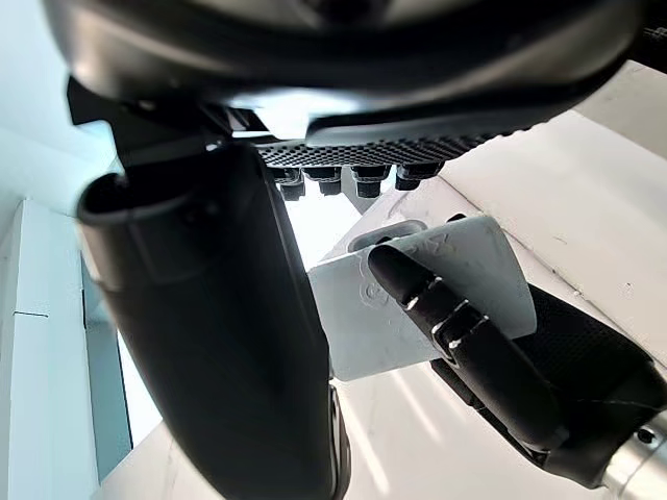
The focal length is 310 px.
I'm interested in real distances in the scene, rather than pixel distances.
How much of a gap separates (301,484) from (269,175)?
6.8cm

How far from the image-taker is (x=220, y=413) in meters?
0.057

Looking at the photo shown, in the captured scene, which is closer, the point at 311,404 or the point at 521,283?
the point at 311,404

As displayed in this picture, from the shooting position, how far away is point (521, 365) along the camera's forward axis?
4.34 inches

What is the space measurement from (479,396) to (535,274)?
0.661 m

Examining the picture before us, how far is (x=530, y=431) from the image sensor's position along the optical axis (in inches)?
4.45

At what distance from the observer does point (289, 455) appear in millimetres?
65

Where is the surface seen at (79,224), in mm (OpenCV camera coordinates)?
(-38, -4, 45)

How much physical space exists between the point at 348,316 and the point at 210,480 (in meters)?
0.095

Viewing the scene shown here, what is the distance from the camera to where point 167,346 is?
51 mm

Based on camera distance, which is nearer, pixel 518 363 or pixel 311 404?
pixel 311 404

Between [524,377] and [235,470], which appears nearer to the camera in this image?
[235,470]

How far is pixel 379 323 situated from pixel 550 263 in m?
0.662

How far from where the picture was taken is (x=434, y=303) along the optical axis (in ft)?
0.397

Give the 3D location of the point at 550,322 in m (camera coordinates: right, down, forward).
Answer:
(0.095, 0.031, 0.143)

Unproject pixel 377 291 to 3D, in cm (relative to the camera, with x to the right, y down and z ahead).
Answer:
(1.7, 1.8, 14.8)

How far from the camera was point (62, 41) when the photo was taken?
0.045m

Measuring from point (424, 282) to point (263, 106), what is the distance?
0.092 metres

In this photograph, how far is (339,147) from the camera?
0.259ft

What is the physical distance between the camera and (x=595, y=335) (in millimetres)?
136
